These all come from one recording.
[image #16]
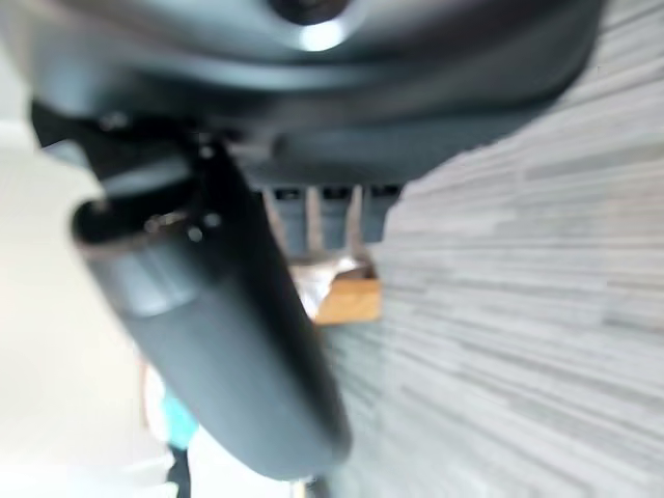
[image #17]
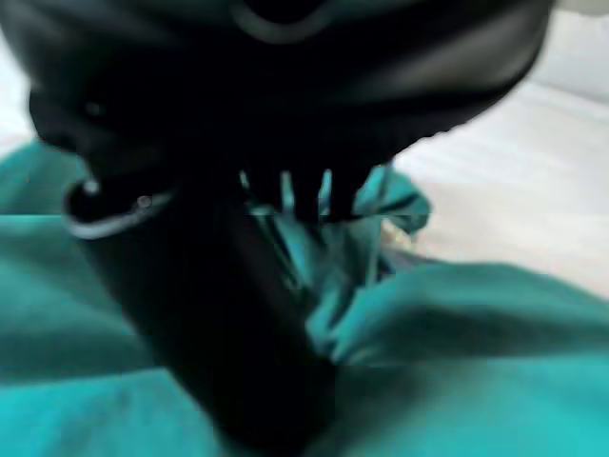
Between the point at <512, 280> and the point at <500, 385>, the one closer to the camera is the point at <500, 385>.
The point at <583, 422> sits 69 millimetres from the camera.
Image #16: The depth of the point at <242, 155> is 73 millimetres.
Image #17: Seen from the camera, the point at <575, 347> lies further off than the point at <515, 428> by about 23 millimetres.
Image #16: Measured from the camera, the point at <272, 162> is 79 millimetres away.
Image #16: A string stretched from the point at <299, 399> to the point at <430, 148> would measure 61 millimetres.
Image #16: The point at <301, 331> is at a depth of 65 millimetres.
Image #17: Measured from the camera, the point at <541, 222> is 248 millimetres away.
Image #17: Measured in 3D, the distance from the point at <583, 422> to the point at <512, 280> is 64 millimetres.
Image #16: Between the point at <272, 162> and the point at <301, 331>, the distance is 43 millimetres.
